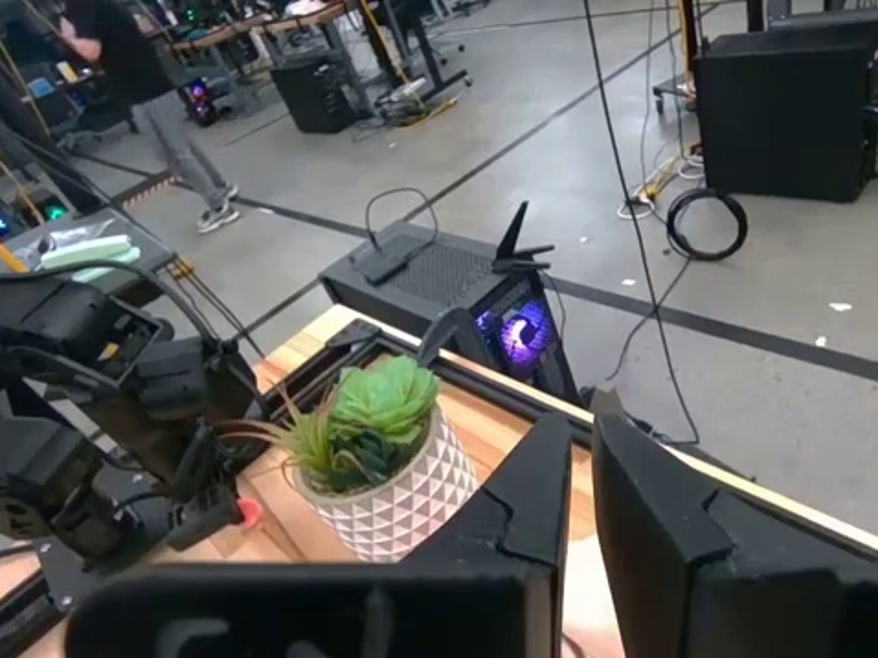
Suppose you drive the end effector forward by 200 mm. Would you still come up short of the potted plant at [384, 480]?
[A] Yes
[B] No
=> A
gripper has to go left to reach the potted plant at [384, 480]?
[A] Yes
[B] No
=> A
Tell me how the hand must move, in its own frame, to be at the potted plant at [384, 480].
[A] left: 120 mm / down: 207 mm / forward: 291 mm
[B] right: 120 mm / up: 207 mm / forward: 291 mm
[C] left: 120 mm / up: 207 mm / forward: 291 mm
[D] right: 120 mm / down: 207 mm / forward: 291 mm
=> A
